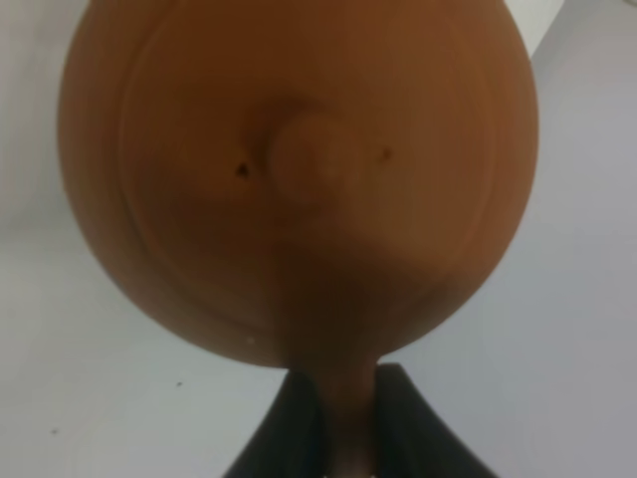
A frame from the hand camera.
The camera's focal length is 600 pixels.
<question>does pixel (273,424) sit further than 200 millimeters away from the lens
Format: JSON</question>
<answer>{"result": false}</answer>
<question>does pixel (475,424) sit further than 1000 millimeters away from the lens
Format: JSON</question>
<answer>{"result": false}</answer>
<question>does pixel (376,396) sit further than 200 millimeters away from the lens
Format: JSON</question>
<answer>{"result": false}</answer>
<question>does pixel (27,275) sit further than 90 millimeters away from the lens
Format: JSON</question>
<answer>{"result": true}</answer>
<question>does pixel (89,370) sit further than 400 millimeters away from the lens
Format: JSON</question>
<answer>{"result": false}</answer>
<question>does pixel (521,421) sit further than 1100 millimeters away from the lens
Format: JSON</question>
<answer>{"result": false}</answer>
